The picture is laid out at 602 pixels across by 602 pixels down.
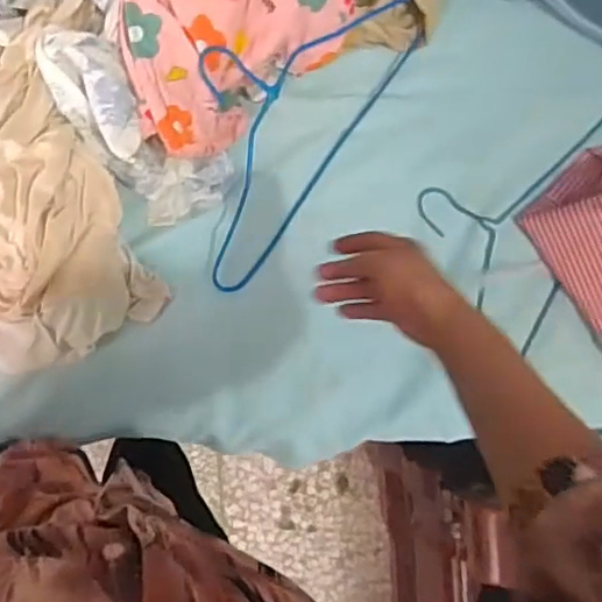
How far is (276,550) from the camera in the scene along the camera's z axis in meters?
1.412

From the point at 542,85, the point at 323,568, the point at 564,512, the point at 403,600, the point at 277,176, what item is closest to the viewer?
the point at 564,512

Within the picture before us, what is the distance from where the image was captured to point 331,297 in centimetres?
64.0

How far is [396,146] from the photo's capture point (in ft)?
2.705

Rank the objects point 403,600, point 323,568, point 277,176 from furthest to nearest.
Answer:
point 323,568
point 403,600
point 277,176

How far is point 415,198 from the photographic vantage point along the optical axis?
828mm

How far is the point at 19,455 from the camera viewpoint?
1.708 feet

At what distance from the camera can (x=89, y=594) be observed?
26.7cm

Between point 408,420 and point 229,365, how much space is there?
210mm

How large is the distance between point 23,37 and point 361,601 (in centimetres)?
124.7

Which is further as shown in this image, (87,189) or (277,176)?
(277,176)

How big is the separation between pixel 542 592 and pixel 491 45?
0.632 metres

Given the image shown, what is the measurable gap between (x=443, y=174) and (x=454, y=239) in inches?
3.13

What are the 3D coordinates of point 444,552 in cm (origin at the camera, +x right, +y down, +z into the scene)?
(20.7, 37.5, 115.5)

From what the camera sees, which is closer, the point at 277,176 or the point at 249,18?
the point at 249,18

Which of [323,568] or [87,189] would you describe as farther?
[323,568]

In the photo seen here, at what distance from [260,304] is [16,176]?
29.9cm

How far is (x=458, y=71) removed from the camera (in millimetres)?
844

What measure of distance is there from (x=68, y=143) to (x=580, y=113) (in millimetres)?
604

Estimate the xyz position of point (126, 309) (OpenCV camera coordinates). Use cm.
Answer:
(-18.9, 0.8, 73.0)

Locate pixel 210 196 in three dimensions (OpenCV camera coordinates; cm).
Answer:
(-10.3, -11.9, 76.0)

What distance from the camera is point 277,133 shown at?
0.778m

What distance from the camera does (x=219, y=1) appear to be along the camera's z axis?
64.0 centimetres
